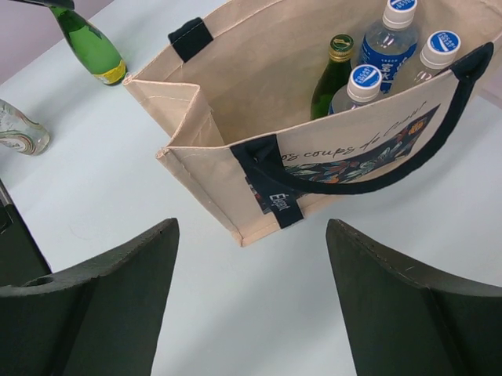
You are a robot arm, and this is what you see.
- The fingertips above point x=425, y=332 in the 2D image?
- Yes
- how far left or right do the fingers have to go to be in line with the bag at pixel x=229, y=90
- Left 1.2 inches
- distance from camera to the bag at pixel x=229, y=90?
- 14.8 inches
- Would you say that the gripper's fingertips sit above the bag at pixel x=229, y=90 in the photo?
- No
